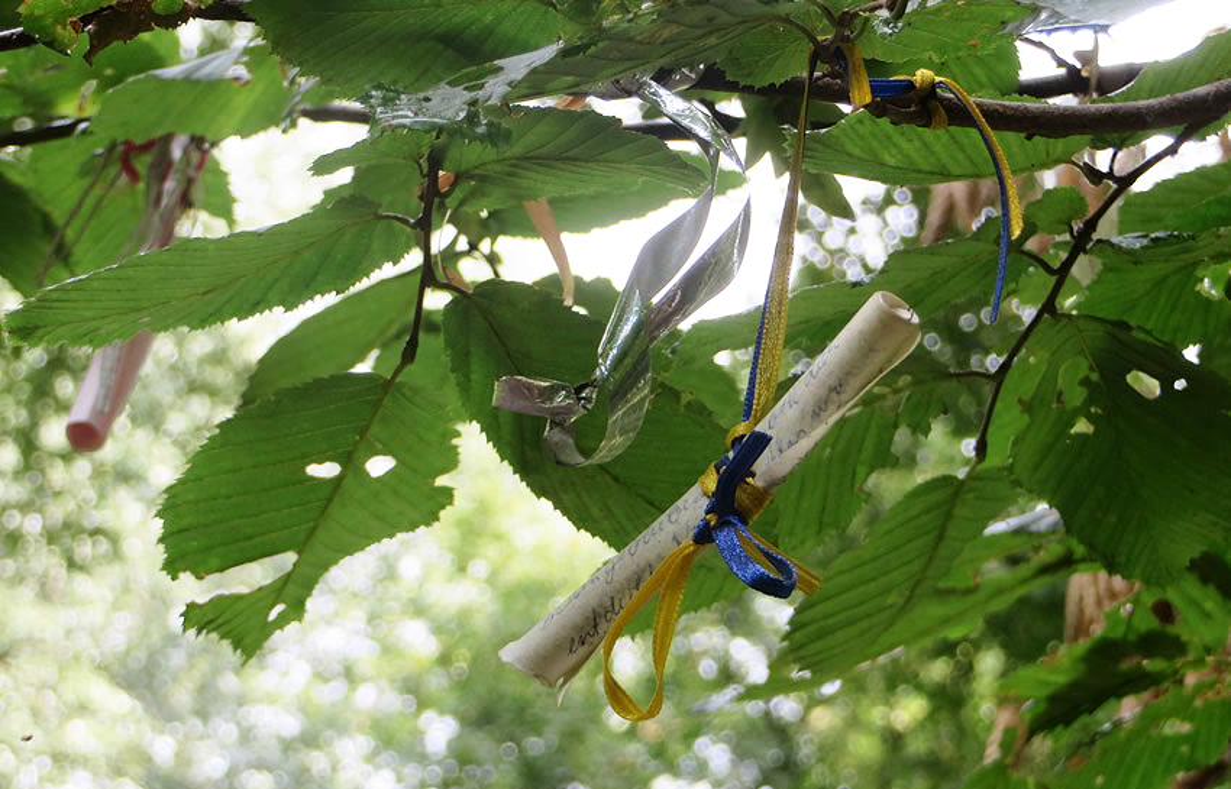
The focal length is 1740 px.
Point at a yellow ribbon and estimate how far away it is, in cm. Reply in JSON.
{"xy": [707, 482], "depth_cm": 46.8}
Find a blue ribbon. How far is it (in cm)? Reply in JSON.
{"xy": [1005, 229], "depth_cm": 47.8}
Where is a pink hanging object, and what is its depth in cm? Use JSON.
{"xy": [106, 391], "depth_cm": 71.1}
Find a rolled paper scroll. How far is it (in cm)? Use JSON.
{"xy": [677, 526], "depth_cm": 47.8}
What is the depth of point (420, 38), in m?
0.545
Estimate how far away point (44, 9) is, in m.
0.521
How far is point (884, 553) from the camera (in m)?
0.707
